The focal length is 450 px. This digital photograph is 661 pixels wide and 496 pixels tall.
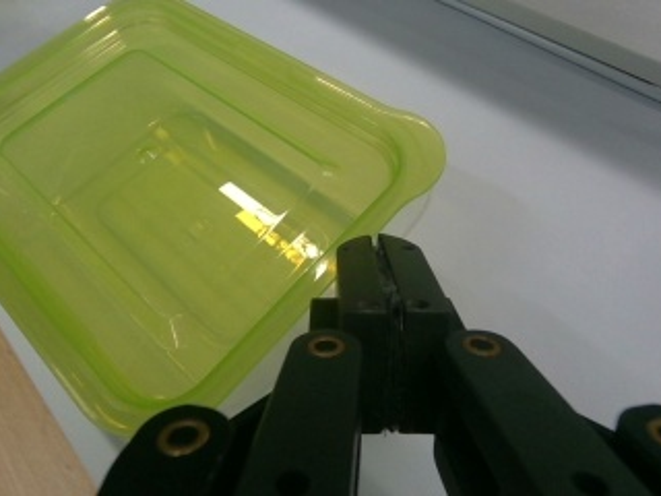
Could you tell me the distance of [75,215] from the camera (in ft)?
0.633

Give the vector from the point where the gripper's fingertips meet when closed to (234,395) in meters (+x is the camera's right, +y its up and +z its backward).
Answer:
(-0.041, -0.041, -0.032)

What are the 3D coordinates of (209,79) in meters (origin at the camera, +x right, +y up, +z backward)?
(-0.058, 0.081, -0.217)

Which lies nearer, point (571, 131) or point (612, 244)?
point (612, 244)

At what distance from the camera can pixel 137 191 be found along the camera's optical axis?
0.637ft

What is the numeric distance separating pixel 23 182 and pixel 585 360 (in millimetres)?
239

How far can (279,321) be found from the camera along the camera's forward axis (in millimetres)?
156

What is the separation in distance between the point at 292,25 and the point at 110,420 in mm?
204

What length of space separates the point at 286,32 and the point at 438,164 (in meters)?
0.118

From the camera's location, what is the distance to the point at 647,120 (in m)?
0.183

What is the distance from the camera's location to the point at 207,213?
7.29 inches

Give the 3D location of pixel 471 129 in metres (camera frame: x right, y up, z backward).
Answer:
(0.061, 0.051, -0.193)

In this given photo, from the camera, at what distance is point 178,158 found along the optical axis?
0.199 metres

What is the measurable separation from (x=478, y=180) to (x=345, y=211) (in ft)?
0.180

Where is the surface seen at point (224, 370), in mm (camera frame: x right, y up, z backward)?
(-35, -40, -147)

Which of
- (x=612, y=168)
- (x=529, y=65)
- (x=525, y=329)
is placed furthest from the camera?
(x=529, y=65)

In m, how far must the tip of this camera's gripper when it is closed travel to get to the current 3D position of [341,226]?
0.065

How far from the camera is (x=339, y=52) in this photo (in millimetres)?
224

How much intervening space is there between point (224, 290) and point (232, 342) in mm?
21

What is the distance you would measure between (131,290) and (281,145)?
85 mm

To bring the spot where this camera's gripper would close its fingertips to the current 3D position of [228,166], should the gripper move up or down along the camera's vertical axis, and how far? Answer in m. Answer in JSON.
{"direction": "up", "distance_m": 0.042}

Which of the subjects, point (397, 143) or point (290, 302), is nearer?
point (290, 302)

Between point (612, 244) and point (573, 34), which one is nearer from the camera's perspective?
point (612, 244)

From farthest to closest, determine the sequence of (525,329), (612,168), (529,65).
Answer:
(529,65) → (612,168) → (525,329)

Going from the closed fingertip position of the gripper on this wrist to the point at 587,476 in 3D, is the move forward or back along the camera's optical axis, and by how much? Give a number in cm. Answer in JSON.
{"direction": "back", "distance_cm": 6.6}

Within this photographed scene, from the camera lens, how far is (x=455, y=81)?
0.206m

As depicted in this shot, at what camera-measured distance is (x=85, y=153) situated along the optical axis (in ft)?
0.678
